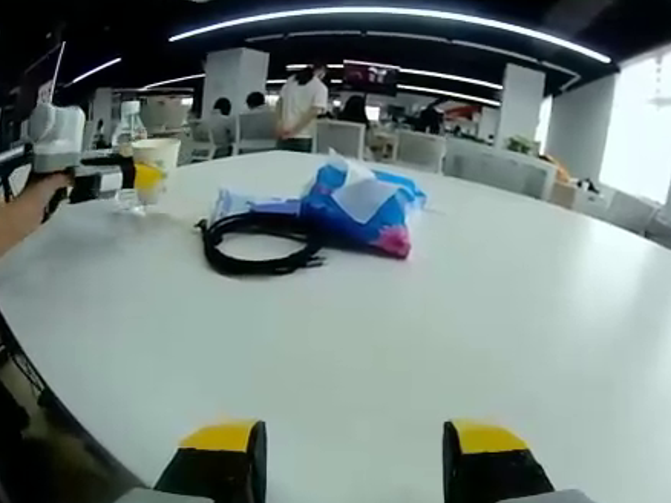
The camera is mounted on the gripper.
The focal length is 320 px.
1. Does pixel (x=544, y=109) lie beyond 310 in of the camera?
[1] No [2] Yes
[1] No
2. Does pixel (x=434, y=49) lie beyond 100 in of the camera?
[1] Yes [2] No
[1] Yes
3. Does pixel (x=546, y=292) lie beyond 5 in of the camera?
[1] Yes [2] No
[1] Yes
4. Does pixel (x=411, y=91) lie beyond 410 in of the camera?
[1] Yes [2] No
[2] No
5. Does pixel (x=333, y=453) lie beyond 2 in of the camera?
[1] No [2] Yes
[2] Yes
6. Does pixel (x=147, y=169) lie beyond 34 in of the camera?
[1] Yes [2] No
[2] No
